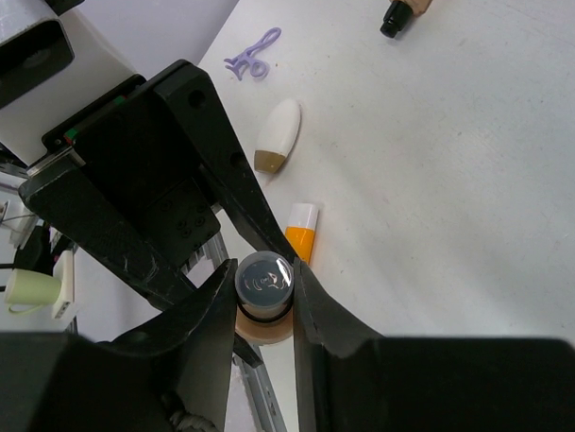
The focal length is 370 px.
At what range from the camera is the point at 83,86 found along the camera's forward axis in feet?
0.485

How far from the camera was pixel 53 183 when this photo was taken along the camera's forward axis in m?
0.135

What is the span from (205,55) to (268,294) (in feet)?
2.363

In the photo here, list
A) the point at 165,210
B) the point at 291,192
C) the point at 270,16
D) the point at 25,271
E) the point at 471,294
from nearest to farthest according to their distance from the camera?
the point at 165,210 < the point at 471,294 < the point at 291,192 < the point at 270,16 < the point at 25,271

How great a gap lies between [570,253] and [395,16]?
0.268 metres

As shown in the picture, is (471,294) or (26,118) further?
(471,294)

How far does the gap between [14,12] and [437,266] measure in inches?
11.34

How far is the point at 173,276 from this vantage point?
0.538 ft

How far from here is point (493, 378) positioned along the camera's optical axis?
0.032 meters

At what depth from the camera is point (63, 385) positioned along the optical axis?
0.033 metres

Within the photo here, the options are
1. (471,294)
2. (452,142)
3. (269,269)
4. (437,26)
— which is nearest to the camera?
(269,269)

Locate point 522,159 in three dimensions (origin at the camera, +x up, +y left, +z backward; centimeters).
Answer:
(4.1, -17.1, -27.0)

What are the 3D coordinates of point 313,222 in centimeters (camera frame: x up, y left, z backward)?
(-0.7, -2.7, -38.7)

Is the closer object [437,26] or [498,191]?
[498,191]

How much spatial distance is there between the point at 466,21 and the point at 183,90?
0.302 metres

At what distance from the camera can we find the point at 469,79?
0.317m

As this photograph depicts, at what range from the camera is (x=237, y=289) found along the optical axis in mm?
121

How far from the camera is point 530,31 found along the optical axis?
0.292 meters

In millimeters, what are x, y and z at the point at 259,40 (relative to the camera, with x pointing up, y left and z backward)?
(280, 45, -593)

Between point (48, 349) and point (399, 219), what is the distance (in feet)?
1.046

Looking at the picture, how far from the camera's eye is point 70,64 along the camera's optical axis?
0.461 ft

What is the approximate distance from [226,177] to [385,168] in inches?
8.72

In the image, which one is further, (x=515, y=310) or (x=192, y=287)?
(x=515, y=310)
